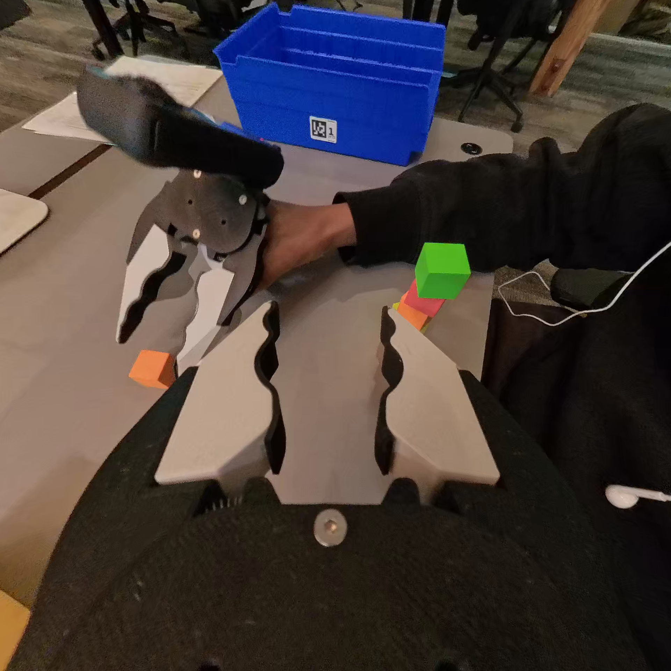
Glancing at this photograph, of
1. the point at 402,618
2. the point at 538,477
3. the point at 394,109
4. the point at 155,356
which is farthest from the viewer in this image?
the point at 394,109

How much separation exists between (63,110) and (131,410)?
56.4cm

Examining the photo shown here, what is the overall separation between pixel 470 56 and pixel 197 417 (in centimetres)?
341.7

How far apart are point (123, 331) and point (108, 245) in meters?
0.181

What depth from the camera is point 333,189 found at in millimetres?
400

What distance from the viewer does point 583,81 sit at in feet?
7.223

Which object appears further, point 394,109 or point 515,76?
point 515,76

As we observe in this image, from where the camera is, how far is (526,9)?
134.2cm

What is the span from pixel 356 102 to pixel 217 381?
42.8 cm

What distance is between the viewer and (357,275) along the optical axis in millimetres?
328

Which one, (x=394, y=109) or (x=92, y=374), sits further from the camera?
(x=394, y=109)

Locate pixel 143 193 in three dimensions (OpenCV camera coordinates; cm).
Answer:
(-26.1, -19.3, 38.3)

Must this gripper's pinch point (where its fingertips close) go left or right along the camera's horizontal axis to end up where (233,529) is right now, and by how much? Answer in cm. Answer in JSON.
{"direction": "left", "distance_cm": 1.8}

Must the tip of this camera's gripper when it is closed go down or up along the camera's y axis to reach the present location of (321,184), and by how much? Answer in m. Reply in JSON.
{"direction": "up", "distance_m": 0.203}

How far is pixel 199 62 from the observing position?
2.064m

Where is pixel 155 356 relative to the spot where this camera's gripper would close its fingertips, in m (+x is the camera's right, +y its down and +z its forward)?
(-0.157, 0.033, 0.092)

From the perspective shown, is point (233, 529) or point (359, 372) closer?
point (233, 529)

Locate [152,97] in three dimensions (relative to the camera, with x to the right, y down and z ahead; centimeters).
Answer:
(-7.7, -10.0, 11.9)

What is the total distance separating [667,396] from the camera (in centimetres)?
19.9

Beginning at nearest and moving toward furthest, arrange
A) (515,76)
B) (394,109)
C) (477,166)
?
(477,166)
(394,109)
(515,76)

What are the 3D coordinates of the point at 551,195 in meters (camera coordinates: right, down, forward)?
(0.213, -0.138, 0.278)

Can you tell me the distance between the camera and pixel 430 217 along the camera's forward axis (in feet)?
0.918

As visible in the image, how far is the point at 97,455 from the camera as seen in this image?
0.229 metres

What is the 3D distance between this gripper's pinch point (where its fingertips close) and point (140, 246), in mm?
171

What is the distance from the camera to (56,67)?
6.667 ft

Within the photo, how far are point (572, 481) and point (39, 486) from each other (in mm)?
407

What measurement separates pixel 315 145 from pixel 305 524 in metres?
0.507
